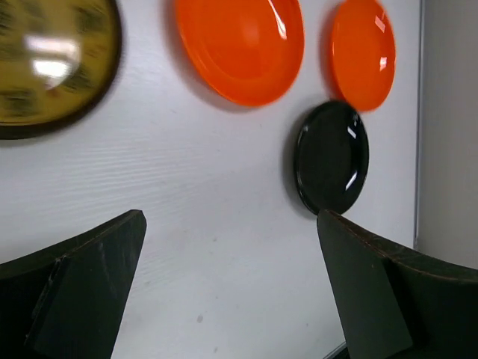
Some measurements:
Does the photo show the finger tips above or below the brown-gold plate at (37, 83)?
Below.

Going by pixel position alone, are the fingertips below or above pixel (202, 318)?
Above.

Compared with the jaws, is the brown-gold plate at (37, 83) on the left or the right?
Left.

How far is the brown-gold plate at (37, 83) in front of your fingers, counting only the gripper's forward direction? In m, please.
0.089 m.

